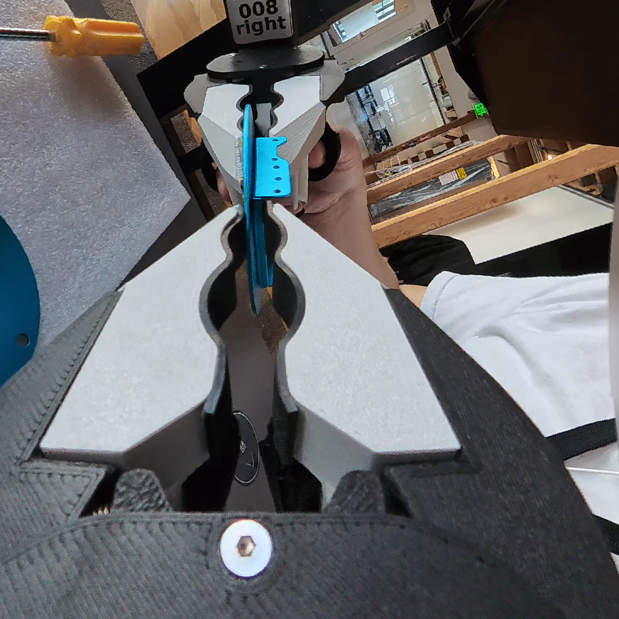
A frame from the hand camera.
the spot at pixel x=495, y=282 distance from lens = 40.2 centimetres
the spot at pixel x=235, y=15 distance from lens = 24.1 centimetres
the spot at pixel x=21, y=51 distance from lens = 15.0 centimetres
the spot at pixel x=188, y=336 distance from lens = 8.4 centimetres
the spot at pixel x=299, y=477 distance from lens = 21.0 centimetres
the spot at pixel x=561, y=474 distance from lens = 7.0 centimetres
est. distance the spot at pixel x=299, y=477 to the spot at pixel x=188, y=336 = 14.5 centimetres
